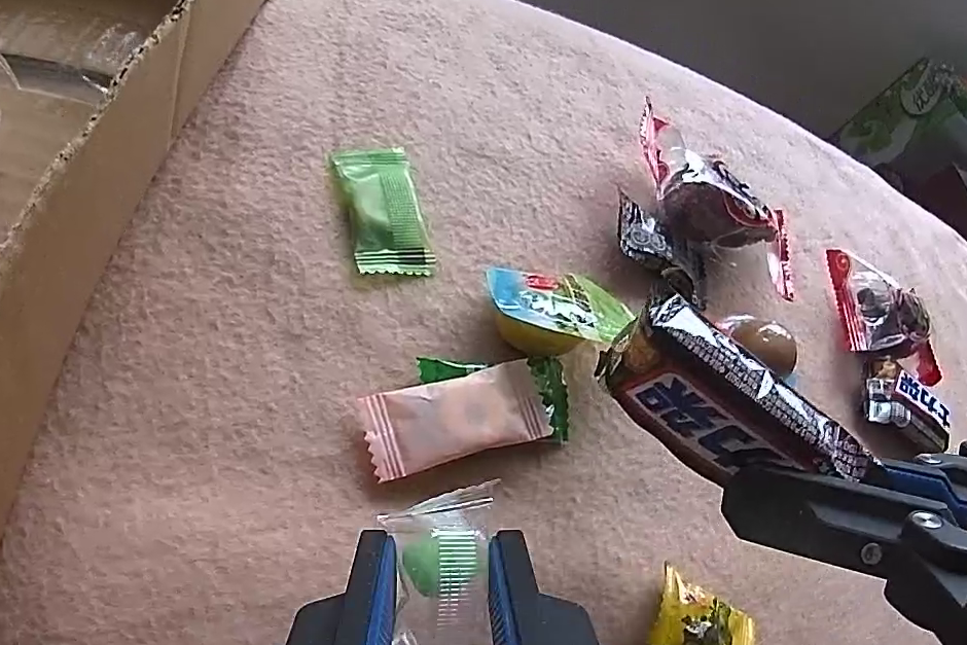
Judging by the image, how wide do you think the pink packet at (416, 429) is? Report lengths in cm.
2.0 centimeters

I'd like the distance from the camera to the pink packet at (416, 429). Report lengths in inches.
6.3 inches

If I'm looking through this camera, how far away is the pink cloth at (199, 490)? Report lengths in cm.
13.9 centimeters

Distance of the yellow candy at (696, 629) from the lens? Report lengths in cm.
15.7 centimeters

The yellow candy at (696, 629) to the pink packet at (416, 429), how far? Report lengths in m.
0.096 meters

